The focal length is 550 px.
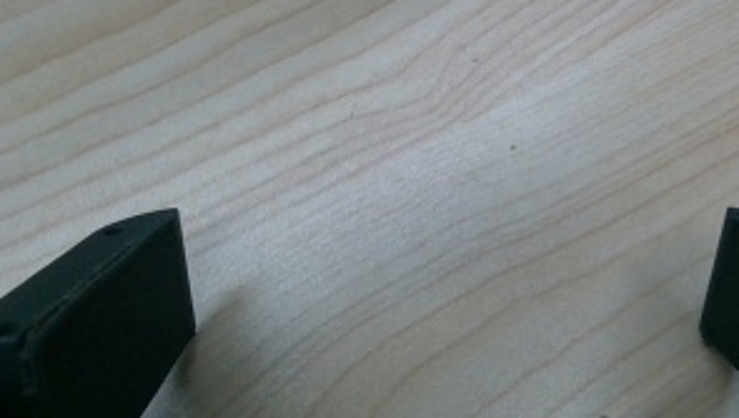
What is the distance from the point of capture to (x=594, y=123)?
0.197ft

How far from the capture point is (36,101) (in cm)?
6.6

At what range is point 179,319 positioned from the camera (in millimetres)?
45

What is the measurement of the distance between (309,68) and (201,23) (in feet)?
0.052

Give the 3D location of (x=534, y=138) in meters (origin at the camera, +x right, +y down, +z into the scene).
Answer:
(0.018, -0.008, 0.060)

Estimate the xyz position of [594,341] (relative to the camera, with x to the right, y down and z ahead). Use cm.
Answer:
(2.1, 1.3, 5.0)

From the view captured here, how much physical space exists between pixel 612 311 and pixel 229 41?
5.4cm

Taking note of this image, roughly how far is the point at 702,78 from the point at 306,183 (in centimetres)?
4.8

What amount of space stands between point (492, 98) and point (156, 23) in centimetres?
4.3

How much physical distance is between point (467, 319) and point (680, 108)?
0.116 feet

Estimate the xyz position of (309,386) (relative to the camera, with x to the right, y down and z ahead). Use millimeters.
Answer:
(-5, 16, 49)

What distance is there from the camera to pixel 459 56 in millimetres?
65

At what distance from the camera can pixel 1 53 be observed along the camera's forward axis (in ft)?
0.228

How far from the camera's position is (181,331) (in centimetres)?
4.8

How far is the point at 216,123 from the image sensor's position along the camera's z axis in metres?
0.063

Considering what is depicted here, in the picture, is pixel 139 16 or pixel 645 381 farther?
pixel 139 16

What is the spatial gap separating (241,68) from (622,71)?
0.045 metres

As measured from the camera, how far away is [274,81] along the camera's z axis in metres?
0.065

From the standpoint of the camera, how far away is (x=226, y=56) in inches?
2.65
